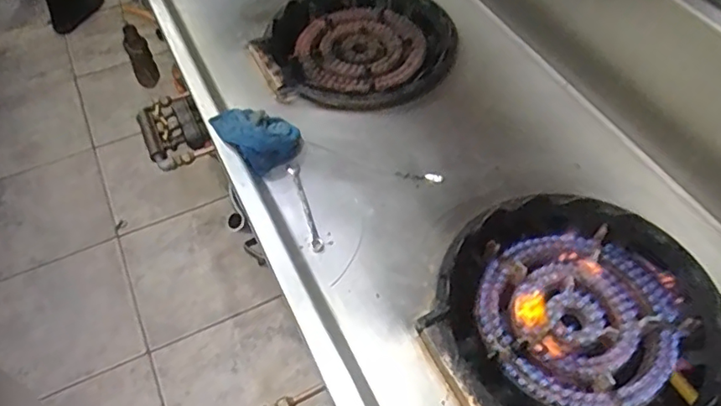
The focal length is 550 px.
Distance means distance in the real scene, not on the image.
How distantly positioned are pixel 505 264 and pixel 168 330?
109.2 cm

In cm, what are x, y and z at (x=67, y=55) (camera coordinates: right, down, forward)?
(-118.8, -59.7, 222.0)

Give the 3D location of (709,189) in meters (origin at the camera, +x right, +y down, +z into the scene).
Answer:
(0.505, -0.020, 0.792)

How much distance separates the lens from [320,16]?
1.027m

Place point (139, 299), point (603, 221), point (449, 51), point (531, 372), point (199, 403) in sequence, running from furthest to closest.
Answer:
point (139, 299), point (199, 403), point (449, 51), point (603, 221), point (531, 372)

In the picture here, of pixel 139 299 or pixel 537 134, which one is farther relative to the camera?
pixel 139 299

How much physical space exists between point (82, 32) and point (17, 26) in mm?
308

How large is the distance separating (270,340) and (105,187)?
2.657 ft

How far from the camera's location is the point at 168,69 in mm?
2025

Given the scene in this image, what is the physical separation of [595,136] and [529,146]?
106 millimetres

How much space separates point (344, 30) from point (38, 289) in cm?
122.2

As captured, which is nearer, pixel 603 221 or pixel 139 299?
pixel 603 221

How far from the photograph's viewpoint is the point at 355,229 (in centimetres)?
75.0

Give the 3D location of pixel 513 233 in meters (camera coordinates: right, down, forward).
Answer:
(0.204, 0.041, 0.729)

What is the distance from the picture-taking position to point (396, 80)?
92.1 cm

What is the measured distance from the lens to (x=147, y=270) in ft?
5.317

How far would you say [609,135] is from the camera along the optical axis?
0.835 meters

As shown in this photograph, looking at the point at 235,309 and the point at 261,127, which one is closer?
the point at 261,127

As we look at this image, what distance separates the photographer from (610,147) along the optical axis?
81.8cm

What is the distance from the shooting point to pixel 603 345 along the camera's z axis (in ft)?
2.134

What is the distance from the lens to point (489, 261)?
71.4 cm

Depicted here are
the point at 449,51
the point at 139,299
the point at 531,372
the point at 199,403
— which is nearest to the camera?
the point at 531,372

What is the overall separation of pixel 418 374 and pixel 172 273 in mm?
1165
